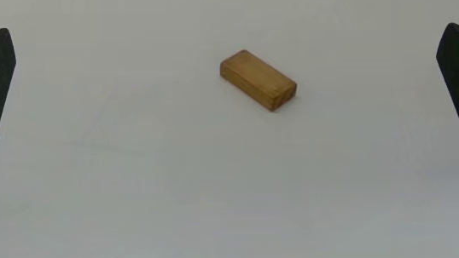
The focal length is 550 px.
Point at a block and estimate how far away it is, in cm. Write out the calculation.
Pixel: (250, 73)
Endpoints: (227, 58), (288, 100)
Span in the image = √((288 - 227)² + (100 - 58)²) = 74 px
Physical span ≈ 6.1 cm
Distance from the camera = focal length × physical span / span in the image = 550 × 6.1 / 74 = 45.3 cm
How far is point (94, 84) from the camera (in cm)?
45.3
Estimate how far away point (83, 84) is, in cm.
45.3
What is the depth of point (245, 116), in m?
0.424
